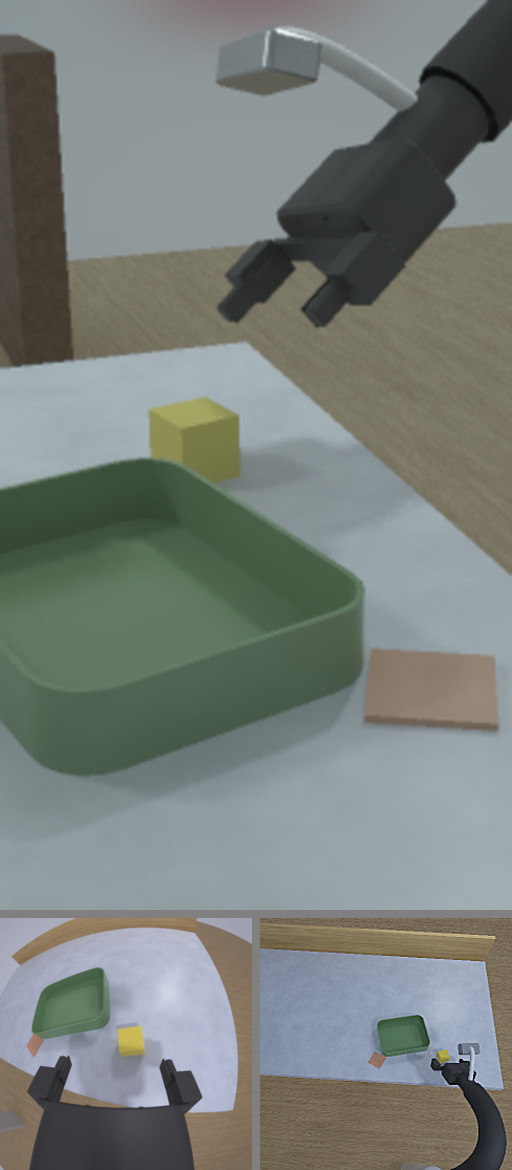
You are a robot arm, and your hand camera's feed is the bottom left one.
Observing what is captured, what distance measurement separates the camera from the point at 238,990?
3.843 ft

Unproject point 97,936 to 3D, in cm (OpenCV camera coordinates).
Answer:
(-11.9, -51.1, 39.6)

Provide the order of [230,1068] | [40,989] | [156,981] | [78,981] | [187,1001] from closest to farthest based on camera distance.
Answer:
[230,1068] → [187,1001] → [156,981] → [78,981] → [40,989]

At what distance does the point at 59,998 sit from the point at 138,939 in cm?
36.4

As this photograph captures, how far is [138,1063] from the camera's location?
0.22m

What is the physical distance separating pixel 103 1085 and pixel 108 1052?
0.214ft

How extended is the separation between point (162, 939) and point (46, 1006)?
1.565ft

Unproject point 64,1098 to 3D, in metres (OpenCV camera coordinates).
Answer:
(-0.687, 0.625, 1.151)

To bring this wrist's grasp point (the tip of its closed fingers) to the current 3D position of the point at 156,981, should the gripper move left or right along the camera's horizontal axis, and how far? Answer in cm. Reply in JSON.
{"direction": "right", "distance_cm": 9.0}

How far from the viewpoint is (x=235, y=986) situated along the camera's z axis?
119.3 cm

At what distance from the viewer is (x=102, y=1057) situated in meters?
0.23

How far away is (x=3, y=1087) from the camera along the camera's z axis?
1341mm

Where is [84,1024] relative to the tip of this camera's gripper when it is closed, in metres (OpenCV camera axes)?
(-0.070, -0.059, 0.092)

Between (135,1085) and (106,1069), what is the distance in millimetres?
62

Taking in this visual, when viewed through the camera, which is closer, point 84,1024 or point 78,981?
point 84,1024

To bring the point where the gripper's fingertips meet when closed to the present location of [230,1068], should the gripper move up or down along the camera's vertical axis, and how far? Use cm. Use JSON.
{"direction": "down", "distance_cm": 3.2}

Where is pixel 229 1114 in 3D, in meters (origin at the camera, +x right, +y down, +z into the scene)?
(1.175, 0.770, 0.823)

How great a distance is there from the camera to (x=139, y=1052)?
202 millimetres

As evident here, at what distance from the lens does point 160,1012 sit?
0.793 ft

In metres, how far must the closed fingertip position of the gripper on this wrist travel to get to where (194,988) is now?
0.27

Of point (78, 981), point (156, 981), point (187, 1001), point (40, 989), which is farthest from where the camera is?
point (40, 989)

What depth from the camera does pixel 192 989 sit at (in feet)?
0.81

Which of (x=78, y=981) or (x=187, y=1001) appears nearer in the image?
(x=187, y=1001)

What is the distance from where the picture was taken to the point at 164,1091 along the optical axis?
0.20 metres

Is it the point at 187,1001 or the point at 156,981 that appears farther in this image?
the point at 156,981

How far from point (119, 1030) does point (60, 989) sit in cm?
26.2

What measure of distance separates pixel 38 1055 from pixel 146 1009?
0.30 m
